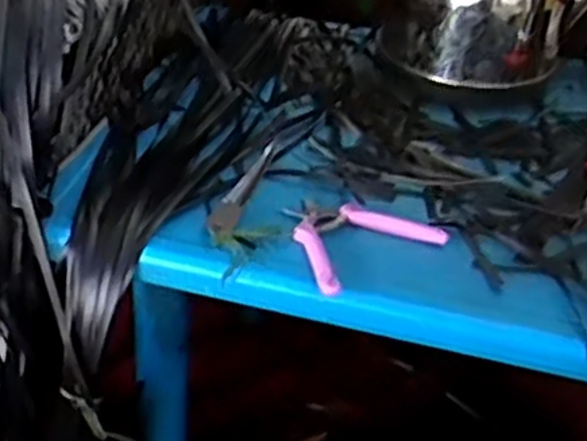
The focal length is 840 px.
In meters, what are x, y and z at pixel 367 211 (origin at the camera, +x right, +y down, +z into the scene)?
(0.066, -0.008, 0.799)

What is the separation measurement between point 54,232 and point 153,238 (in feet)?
0.303

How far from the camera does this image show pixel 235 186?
0.851 meters

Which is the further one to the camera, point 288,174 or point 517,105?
point 517,105

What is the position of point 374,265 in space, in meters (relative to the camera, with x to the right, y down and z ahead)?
(0.070, 0.040, 0.763)

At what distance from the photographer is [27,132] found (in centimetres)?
70.3

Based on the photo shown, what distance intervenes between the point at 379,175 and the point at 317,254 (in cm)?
17.9

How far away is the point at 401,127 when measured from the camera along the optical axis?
975 millimetres

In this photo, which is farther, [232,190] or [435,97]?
[435,97]

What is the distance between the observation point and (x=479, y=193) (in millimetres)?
871

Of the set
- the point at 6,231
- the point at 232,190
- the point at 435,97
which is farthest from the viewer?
the point at 435,97

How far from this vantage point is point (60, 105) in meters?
0.732

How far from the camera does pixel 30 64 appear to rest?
2.302ft

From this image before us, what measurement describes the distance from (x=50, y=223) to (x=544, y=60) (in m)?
0.640

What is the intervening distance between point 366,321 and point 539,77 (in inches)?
18.71

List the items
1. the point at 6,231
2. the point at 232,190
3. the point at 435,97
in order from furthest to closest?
the point at 435,97, the point at 232,190, the point at 6,231

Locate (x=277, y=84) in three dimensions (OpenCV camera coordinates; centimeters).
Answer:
(-2.2, -16.1, 102.8)

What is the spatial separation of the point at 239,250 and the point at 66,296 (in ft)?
0.540

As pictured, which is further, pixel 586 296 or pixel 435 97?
pixel 435 97

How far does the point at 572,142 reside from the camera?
985 mm

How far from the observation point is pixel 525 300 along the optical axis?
735mm

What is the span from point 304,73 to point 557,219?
39.1cm

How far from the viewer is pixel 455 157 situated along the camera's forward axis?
92.9 cm
